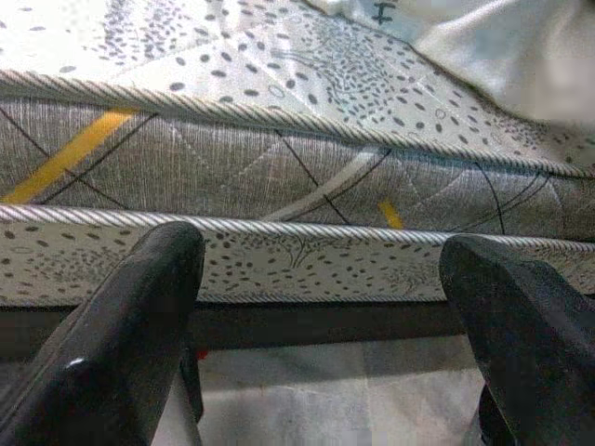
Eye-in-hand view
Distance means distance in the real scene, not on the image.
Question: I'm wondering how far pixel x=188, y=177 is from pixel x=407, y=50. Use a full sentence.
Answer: In the real scene, pixel x=407, y=50 and pixel x=188, y=177 are separated by 7.4 inches, point to point.

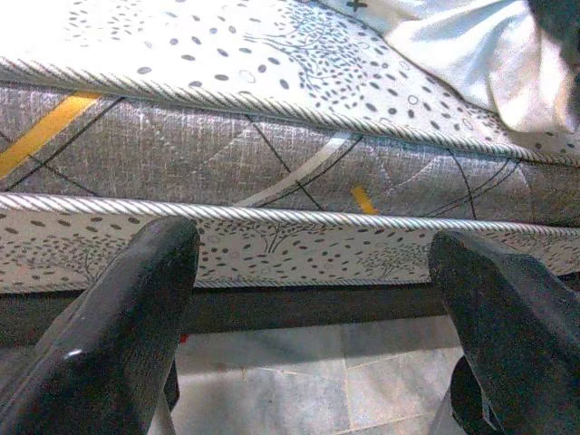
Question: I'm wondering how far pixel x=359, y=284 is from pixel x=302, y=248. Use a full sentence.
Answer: In the real scene, pixel x=302, y=248 and pixel x=359, y=284 are separated by 4.8 inches, point to point.

